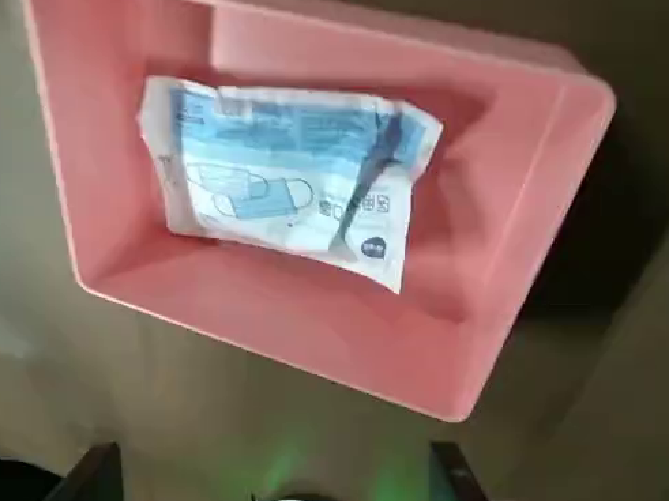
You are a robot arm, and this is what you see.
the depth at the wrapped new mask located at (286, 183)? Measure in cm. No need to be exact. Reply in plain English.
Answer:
From the lens, the wrapped new mask located at (286, 183) is about 40 cm away.
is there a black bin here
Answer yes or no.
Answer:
No.
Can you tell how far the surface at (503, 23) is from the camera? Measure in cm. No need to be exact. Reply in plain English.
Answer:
The camera is separated from the surface at (503, 23) by 32 cm.
